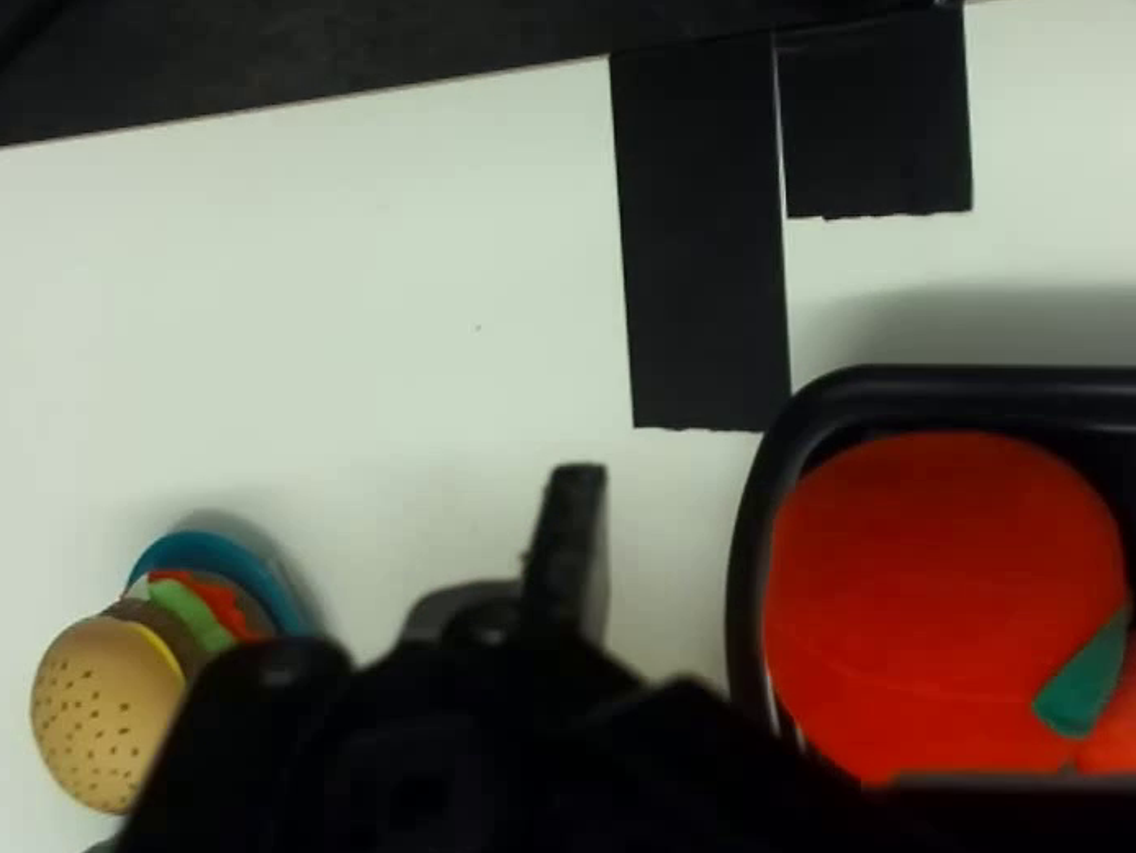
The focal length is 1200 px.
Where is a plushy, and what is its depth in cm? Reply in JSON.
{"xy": [948, 572], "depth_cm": 26.0}
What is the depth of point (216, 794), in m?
0.092
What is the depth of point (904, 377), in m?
0.277
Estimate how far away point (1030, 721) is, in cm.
25.2
